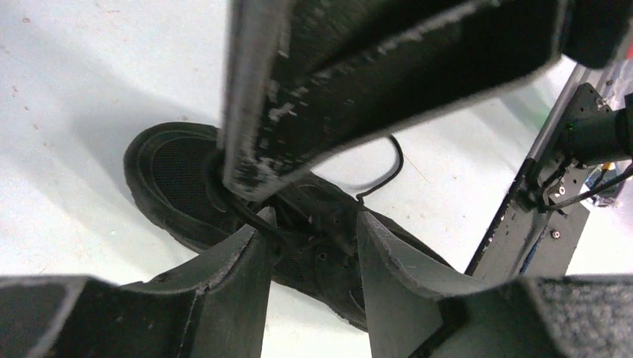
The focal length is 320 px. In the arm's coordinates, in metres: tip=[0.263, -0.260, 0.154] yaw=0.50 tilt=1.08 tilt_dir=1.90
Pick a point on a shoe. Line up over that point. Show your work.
Shoe: at (170, 149)
Where the gripper would land: (283, 222)
Gap right in the image ≈ -0.073 m
Gap up in the image ≈ 0.048 m
Image right, in the arm's axes = (cos(yaw), sin(yaw)) = (cos(0.50), sin(0.50)) = (0.878, 0.479)
Image up, in the arm's axes = (-sin(yaw), cos(yaw)) = (-0.479, 0.878)
Move = gap right × image right + gap up × image up = -0.073 × (0.878, 0.479) + 0.048 × (-0.479, 0.878) = (-0.087, 0.007) m
New position = tip + move = (0.263, -0.260) + (-0.087, 0.007) = (0.176, -0.253) m
Length of the move = √((-0.087)² + 0.007²) = 0.087 m
Lined up already (within 0.02 m)? 0.087 ≥ 0.02, so no
